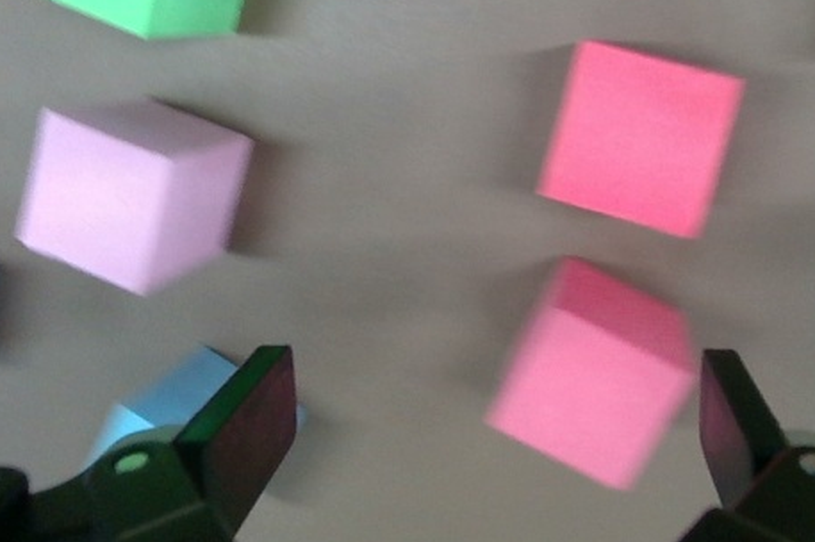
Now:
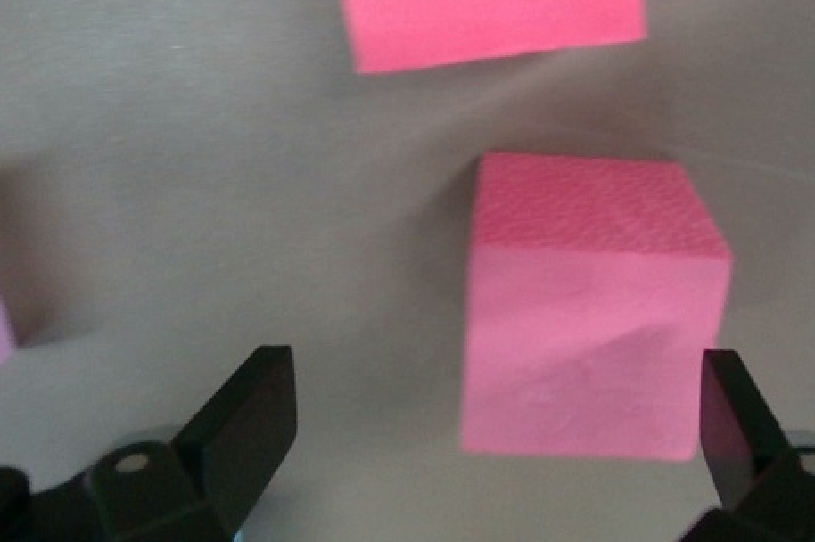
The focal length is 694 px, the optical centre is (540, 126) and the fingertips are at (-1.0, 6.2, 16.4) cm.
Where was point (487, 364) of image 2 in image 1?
[530, 379]
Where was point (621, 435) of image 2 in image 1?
[595, 455]
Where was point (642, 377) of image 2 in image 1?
[619, 424]
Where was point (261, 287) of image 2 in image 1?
[391, 278]
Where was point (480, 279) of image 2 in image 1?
[548, 327]
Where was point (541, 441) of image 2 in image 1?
[544, 441]
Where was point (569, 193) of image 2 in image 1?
[613, 302]
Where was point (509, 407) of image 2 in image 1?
[532, 411]
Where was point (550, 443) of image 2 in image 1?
[549, 444]
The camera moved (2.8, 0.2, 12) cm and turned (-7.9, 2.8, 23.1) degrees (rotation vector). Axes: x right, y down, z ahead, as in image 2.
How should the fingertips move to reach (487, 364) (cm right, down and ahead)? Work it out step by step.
In image 1: (530, 379)
Lens distortion: small
Corrected for the turn = (530, 379) rotated by (7.9, -2.8, -23.1) degrees = (576, 268)
Shift in y = 268 − 364 = -96 px
Pixels from centre = 268 − 126 = 142 px
Depth = (focal length × move down − pixels from centre × move ahead) ÷ shift = (694 × 0.2 − 142 × 12) ÷ (-96) = (138.8 − 1704) ÷ (-96) = -1565.2 ÷ (-96) = 16.3 cm
Right of the camera = (x − centre x) × depth ÷ focal length = (487 − 540) × 16.3 ÷ 694 = -1.2 cm
Down from the camera = (y − centre y) × depth ÷ focal length = (364 − 126) × 16.3 ÷ 694 = 5.6 cm
From the fingertips = (right, down, depth) − fingertips = (-1.2, 5.6, 16.3) − (-1.0, 6.2, 16.4) = (-0.2, -0.6, -0.1) cm
Between the fingers? yes
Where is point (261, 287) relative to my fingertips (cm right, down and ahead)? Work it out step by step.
In image 1: (391, 278)
Lens distortion: small
Corrected for the turn = (391, 278) rotated by (7.9, -2.8, -23.1) degrees = (412, 235)
Shift in x = 412 − 261 = 151 px
Pixels from centre = 412 − 540 = -128 px
Depth = (focal length × move right − pixels from centre × move ahead) ÷ shift = (694 × 2.8 − (-128) × 12) ÷ 151 = (1943.2 − (-1536)) ÷ 151 = 3479.2 ÷ 151 = 23.0 cm
Right of the camera = (x − centre x) × depth ÷ focal length = (261 − 540) × 23.0 ÷ 694 = -9.2 cm
Down from the camera = (y − centre y) × depth ÷ focal length = (287 − 126) × 23.0 ÷ 694 = 5.3 cm
From the fingertips = (right, down, depth) − fingertips = (-9.2, 5.3, 23.0) − (-1.0, 6.2, 16.4) = (-8.2, -0.9, 6.6) cm
Between the fingers? no
